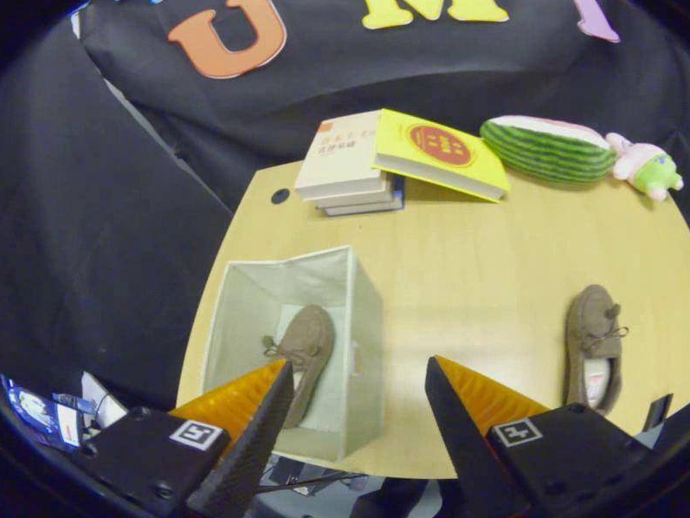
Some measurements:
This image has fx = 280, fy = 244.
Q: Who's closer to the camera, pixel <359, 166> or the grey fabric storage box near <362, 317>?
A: Should be the grey fabric storage box near <362, 317>.
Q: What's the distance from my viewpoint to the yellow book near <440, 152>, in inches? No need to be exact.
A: Close to 18 inches.
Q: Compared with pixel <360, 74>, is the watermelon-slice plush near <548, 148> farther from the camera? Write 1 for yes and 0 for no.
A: 0
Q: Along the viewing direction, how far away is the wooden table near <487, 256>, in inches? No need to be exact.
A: Its depth is about 17 inches.
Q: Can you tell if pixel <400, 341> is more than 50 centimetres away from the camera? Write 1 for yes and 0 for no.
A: 0
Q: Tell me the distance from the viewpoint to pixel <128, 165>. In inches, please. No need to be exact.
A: I'd estimate 26 inches.
